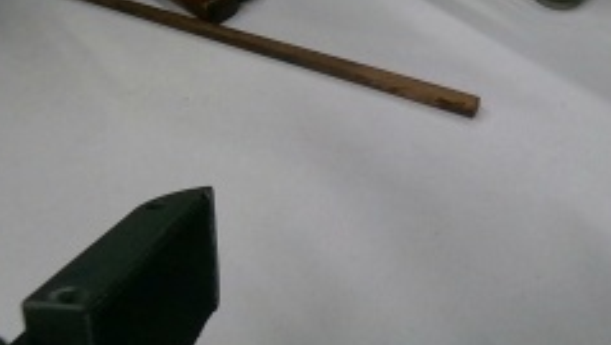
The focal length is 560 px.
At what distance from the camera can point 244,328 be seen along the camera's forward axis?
0.468 feet

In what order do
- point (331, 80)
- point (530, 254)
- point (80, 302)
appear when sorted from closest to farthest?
1. point (80, 302)
2. point (530, 254)
3. point (331, 80)

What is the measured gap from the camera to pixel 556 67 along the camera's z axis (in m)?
0.184

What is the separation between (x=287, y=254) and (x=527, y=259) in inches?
2.55

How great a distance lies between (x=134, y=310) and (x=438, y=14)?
0.180 m

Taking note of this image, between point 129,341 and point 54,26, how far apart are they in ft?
0.695

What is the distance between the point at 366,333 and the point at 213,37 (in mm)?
135

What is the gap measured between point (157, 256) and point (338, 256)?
0.084m

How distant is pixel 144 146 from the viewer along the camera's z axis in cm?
19.0

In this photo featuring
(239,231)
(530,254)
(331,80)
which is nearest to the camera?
(530,254)

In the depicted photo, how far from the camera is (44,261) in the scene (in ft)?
0.548

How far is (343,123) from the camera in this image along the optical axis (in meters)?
0.183

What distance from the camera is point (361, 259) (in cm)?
14.9

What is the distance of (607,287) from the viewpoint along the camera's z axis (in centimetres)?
13.1

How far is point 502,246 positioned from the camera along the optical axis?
0.144 metres

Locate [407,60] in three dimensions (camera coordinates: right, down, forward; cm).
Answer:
(3.8, -4.1, 19.9)

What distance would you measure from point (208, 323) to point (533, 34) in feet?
0.494

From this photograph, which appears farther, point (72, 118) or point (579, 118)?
point (72, 118)

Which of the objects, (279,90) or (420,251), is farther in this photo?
(279,90)

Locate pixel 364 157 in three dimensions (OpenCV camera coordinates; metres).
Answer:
(0.019, -0.005, 0.172)

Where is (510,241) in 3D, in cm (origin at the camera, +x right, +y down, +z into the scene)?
(5.6, 1.9, 14.5)

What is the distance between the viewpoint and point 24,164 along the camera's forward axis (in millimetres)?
194

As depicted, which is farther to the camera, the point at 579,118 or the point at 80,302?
the point at 579,118
